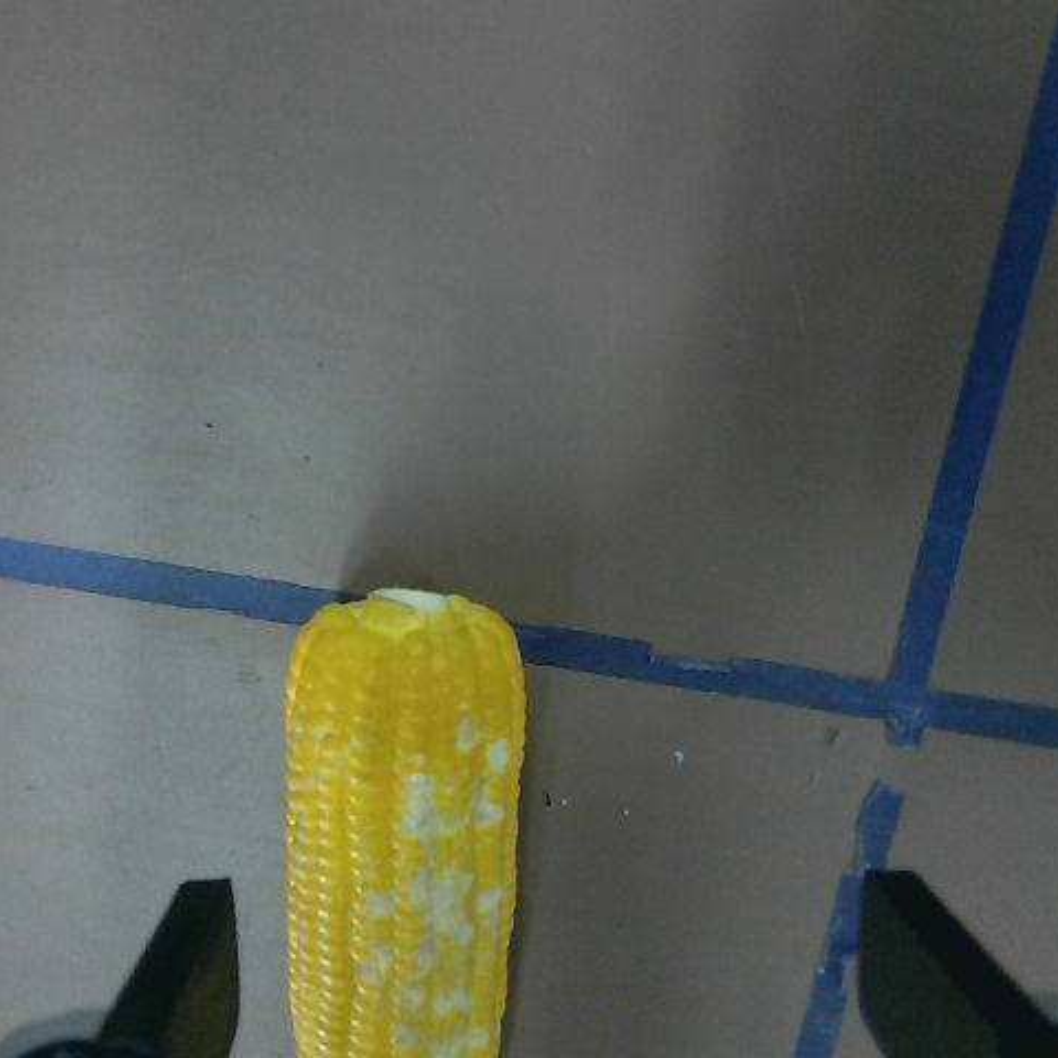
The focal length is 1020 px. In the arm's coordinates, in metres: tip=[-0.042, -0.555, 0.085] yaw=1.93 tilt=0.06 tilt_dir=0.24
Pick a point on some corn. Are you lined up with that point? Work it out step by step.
Corn: at (406, 677)
Going straight down, the gripper lands at: (523, 768)
Gap right in the image ≈ -0.022 m
Gap up in the image ≈ 0.023 m
Image right, in the arm's axes = (cos(yaw), sin(yaw)) = (cos(1.93), sin(1.93)) = (-0.352, 0.936)
Image up, in the arm's axes = (-sin(yaw), cos(yaw)) = (-0.936, -0.352)
Move = gap right × image right + gap up × image up = -0.022 × (-0.352, 0.936) + 0.023 × (-0.936, -0.352) = (-0.014, -0.029) m
New position = tip + move = (-0.042, -0.555) + (-0.014, -0.029) = (-0.056, -0.584) m
Distance to move = √((-0.014)² + (-0.029)²) = 0.032 m
Lined up (within 0.02 m)? 0.032 ≥ 0.02, so no
